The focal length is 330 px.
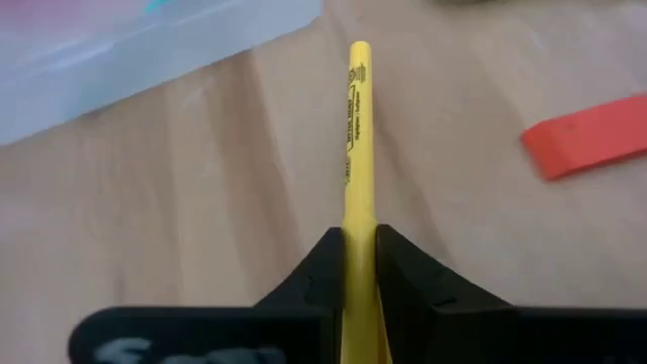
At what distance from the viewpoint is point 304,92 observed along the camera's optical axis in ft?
0.414

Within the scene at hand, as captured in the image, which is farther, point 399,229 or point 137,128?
point 137,128

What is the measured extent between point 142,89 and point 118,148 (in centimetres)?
2.8

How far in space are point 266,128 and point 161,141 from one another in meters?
0.042

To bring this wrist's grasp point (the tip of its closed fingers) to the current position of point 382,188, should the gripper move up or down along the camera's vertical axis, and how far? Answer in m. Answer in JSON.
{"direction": "up", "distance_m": 0.017}

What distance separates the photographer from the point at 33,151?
0.430ft

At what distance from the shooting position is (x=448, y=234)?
0.321 feet

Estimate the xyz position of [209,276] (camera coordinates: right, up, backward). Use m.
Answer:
(-0.036, -0.029, -0.102)

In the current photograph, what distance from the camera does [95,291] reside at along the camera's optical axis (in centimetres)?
10.5

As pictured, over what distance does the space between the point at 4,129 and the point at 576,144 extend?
0.217 m

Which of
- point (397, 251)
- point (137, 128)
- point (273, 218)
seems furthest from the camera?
point (137, 128)

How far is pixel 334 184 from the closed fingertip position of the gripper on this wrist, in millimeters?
20

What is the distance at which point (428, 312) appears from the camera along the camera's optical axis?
61 millimetres

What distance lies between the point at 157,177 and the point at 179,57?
0.057 m

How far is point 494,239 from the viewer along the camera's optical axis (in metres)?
0.096

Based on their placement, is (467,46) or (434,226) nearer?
(434,226)

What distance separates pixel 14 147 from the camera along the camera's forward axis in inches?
5.23

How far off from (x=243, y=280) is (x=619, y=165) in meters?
0.123

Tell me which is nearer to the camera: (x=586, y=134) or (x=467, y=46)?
(x=586, y=134)

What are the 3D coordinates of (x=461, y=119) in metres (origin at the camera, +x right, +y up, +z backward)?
(0.048, 0.023, -0.113)

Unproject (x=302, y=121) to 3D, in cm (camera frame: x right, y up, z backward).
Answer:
(-0.8, 2.3, -12.1)

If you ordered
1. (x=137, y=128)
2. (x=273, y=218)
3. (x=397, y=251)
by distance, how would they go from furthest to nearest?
(x=137, y=128) > (x=273, y=218) > (x=397, y=251)

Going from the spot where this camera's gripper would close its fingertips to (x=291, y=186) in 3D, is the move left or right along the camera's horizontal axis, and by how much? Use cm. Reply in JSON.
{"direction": "left", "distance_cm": 2.2}

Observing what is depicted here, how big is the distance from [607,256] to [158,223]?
0.138 meters

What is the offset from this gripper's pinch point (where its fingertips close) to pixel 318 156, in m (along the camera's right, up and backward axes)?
(-0.012, 0.028, -0.006)

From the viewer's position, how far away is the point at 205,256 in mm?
104

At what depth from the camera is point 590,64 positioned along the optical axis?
11.7 centimetres
